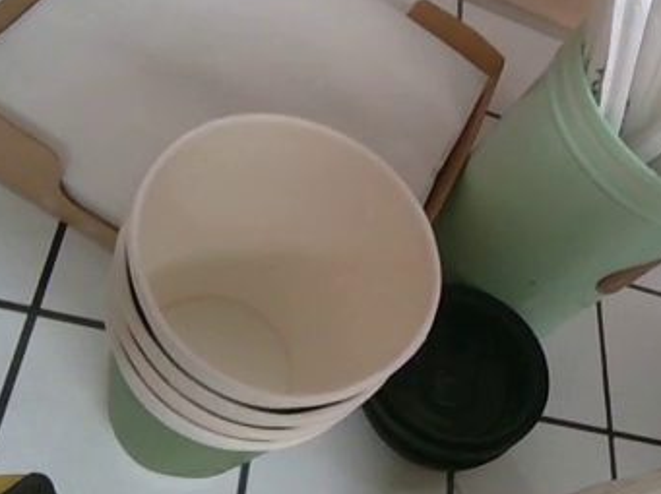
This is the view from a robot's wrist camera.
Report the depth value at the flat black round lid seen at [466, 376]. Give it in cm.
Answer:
I'd estimate 37.2 cm.
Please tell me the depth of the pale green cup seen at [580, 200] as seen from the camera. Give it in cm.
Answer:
31.2 cm from the camera.
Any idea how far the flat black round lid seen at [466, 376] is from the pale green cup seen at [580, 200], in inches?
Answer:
The distance is about 4.3 in.
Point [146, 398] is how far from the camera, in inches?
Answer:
I'd say 9.1 in.
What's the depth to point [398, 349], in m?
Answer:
Point [398, 349] sits about 0.216 m away.
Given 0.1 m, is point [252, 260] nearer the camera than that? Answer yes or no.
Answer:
No.
